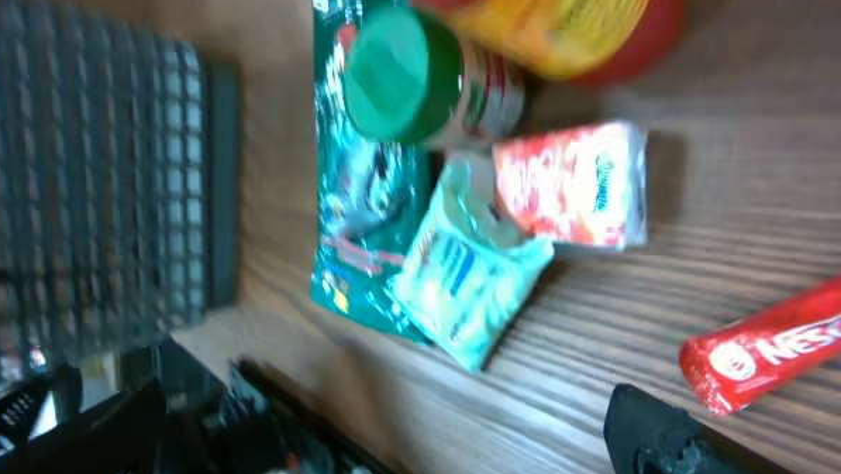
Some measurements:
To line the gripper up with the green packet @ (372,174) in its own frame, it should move 1.2 cm to the left and 2.8 cm down.
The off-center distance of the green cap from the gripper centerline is 0.8 cm to the right.
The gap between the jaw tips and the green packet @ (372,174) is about 26.0 cm.
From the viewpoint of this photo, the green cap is 21.3 cm away.
